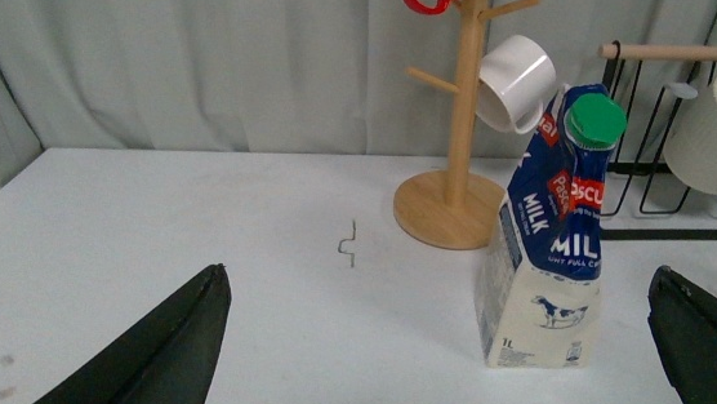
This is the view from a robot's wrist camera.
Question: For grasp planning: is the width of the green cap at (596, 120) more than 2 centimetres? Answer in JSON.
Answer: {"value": true}

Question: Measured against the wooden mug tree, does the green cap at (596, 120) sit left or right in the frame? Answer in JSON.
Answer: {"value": "right"}

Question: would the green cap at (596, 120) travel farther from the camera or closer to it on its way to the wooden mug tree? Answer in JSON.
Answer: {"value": "farther"}

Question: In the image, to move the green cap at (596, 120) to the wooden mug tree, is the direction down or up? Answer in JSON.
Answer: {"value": "down"}

